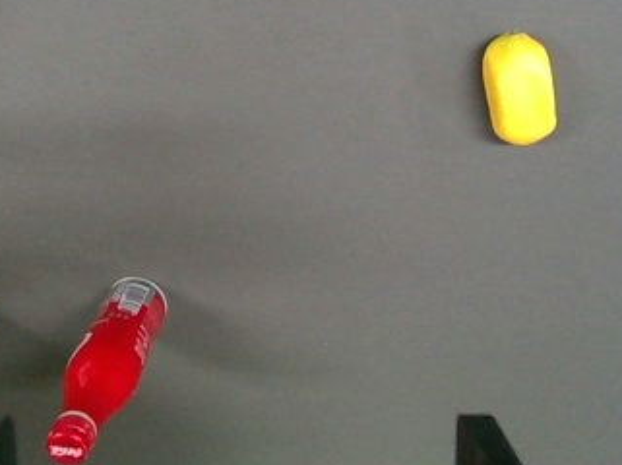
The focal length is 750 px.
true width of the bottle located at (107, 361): 0.050 m
